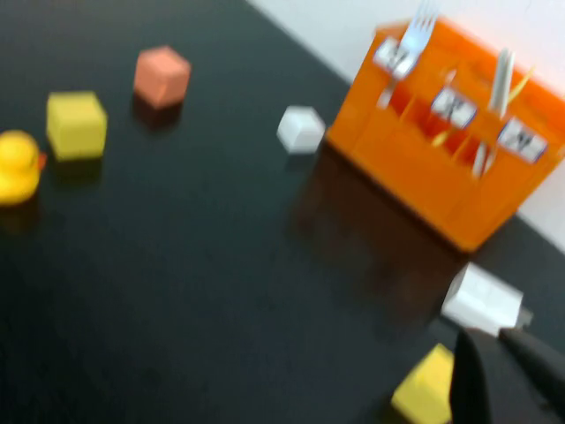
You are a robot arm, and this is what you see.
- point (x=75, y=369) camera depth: 30.9 cm.
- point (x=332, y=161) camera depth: 53.8 cm.
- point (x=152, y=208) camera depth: 41.1 cm.
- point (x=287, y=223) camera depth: 45.2 cm.
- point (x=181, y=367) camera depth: 33.1 cm.
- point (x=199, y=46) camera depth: 59.6 cm.
